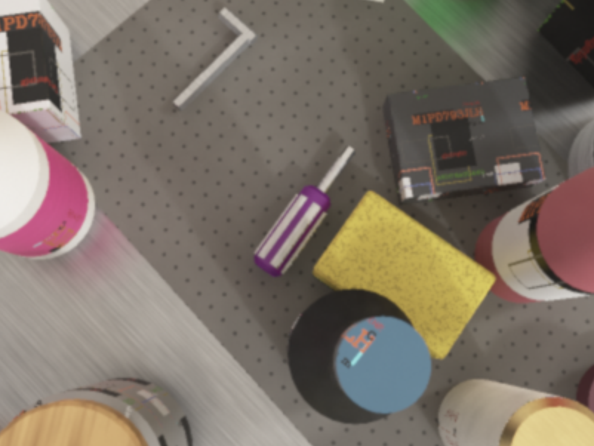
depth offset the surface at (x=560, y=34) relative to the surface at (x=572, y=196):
15cm.
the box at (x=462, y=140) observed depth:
44cm.
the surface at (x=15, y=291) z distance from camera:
45cm.
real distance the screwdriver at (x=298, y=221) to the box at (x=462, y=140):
12cm.
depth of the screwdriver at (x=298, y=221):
44cm.
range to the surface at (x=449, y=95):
45cm.
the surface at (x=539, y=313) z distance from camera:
45cm.
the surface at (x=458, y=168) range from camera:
44cm.
